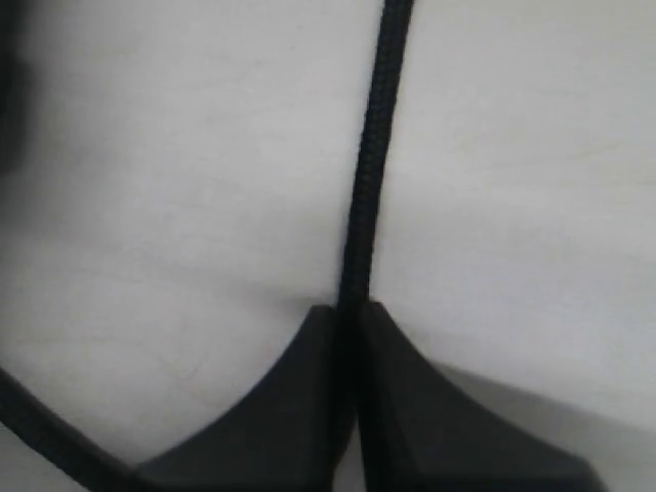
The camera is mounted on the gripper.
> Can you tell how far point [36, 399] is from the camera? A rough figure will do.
Depth: 12 cm.
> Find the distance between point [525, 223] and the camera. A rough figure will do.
12 cm.
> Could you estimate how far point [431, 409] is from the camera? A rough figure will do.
7 cm.
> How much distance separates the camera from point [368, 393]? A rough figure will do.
Close to 9 cm.
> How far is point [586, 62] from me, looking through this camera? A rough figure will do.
Approximately 12 cm.
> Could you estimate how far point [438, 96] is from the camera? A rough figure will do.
12 cm from the camera.
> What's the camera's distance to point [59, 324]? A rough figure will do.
It's about 12 cm away.
